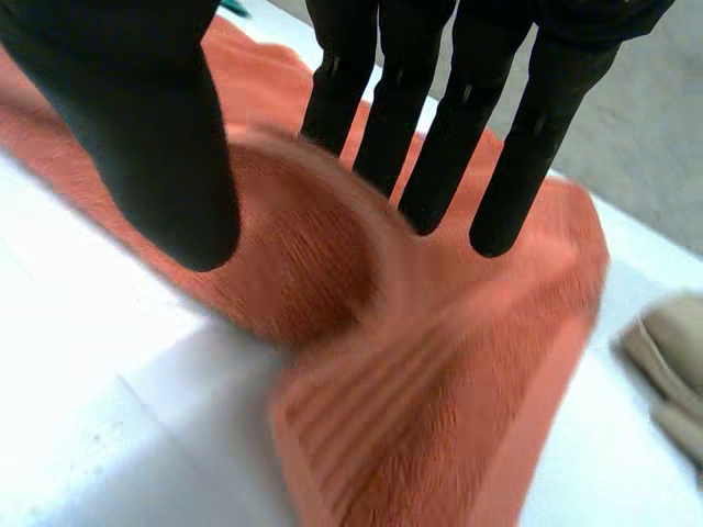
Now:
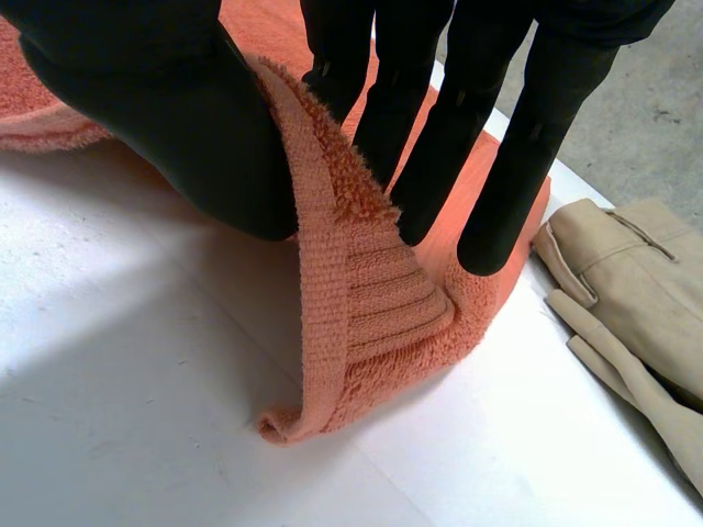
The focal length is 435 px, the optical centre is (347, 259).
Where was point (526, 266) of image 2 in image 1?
[621, 375]
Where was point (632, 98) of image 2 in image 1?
[696, 138]
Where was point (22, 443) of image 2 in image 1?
out of view
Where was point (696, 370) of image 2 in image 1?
out of view
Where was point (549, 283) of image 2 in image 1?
[652, 393]
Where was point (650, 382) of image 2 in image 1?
out of view
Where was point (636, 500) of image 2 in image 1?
out of view
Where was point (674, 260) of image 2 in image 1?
out of view
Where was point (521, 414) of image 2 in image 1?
out of view
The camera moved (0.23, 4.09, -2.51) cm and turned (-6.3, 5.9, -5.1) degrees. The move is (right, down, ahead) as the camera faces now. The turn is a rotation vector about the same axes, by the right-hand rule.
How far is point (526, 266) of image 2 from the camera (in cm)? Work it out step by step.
Match in image 1: (621, 375)
Lens distortion: small
Without the rotation = (621, 375) rotated by (6.3, -5.9, 5.1) degrees = (548, 340)
Shift in y = 340 - 266 = 74 px
Pixels from centre = 340 - 259 = 81 px
Depth = (focal length · move down - pixels from centre · move ahead) / shift = (435 · 4.09 - 81 · (-2.51)) / 74 = (1779.15 - (-203.31)) / 74 = 1982.46 / 74 = 26.8 cm
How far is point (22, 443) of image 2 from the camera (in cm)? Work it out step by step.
Match in image 1: out of view, so can't triangulate
Depth ≈ 10.0 cm
